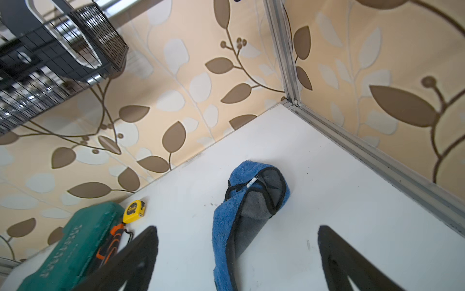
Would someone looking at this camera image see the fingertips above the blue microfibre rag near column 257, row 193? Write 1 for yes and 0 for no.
0.
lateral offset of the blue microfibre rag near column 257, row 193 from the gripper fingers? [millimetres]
Should be 43 millimetres right.
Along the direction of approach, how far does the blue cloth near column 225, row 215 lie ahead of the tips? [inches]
The blue cloth near column 225, row 215: 7 inches.
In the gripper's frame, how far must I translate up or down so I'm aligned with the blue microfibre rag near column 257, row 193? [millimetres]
Go 151 millimetres down.
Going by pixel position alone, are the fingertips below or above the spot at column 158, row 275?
In the frame, the fingertips are above the spot at column 158, row 275.
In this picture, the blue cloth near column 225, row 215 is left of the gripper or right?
That's left.
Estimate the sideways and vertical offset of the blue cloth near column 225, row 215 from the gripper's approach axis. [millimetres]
Go 24 millimetres left and 185 millimetres down.
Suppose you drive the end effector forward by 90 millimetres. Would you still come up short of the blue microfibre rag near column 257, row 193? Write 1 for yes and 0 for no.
1
